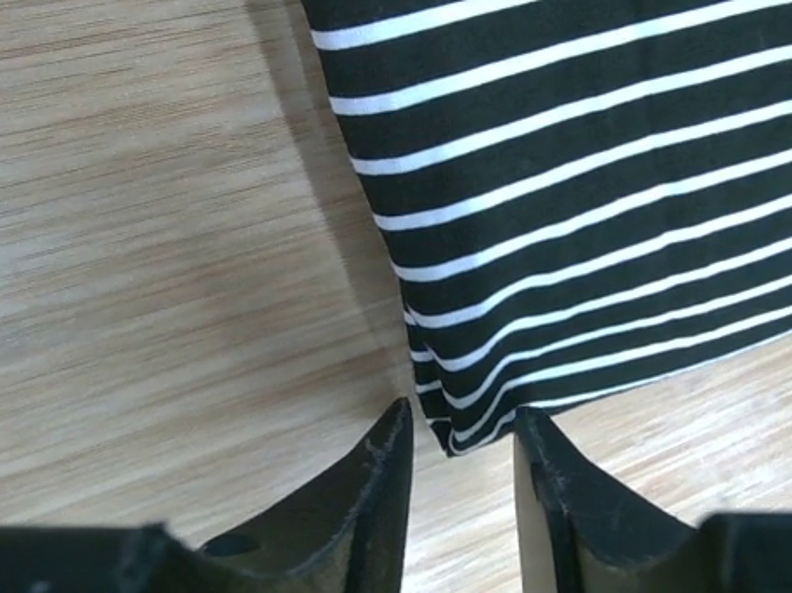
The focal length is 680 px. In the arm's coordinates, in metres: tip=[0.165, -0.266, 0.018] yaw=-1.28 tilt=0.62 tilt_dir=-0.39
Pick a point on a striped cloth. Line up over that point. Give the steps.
Striped cloth: at (651, 142)
Spot straight below the gripper: (467, 418)
Error right in the image ≈ 0.030 m
Error up in the image ≈ 0.060 m
Image right, in the arm's axes = (cos(yaw), sin(yaw)) = (cos(-1.28), sin(-1.28)) = (0.287, -0.958)
Image up, in the arm's axes = (-sin(yaw), cos(yaw)) = (0.958, 0.287)
Move = error right × image right + error up × image up = 0.030 × (0.287, -0.958) + 0.060 × (0.958, 0.287) = (0.066, -0.012) m
Goal = tip + move = (0.165, -0.266) + (0.066, -0.012) = (0.231, -0.278) m
Distance to move = √(0.066² + (-0.012)²) = 0.067 m
Lined up before the move (within 0.02 m)? 0.067 ≥ 0.02, so no
